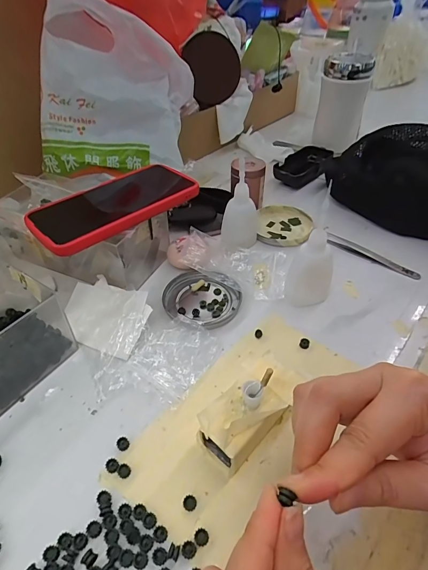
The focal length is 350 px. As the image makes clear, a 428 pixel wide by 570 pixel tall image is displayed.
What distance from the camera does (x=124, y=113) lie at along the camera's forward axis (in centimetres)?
46.6

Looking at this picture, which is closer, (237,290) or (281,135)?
(237,290)

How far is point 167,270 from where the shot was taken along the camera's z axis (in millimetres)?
395

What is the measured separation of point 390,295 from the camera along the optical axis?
0.37 meters

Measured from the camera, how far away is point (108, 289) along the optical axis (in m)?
0.36

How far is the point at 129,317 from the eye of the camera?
324 mm

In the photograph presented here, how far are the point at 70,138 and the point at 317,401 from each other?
1.501ft

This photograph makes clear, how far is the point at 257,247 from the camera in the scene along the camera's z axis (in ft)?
1.39

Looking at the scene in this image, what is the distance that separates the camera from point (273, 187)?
551 mm

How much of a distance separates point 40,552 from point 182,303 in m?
0.22

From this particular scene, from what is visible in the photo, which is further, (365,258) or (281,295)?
(365,258)

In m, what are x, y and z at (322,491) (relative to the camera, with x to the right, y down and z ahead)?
(0.047, 0.090, 0.152)

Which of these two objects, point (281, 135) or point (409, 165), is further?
point (281, 135)

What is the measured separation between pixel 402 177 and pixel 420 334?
0.19 metres

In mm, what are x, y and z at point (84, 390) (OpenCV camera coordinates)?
(-109, 88, 294)

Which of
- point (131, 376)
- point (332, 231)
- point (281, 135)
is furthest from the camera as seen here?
point (281, 135)

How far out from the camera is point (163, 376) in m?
0.29

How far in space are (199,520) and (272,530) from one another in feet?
0.34

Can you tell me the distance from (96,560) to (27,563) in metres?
0.04

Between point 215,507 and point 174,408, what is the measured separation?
0.249 feet

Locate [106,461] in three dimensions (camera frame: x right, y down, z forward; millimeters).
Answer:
(-78, 128, 254)

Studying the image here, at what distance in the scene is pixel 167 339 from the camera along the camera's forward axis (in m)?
0.31

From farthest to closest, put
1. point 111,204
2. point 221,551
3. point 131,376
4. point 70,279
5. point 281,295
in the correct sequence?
point 111,204 > point 70,279 > point 281,295 > point 131,376 > point 221,551
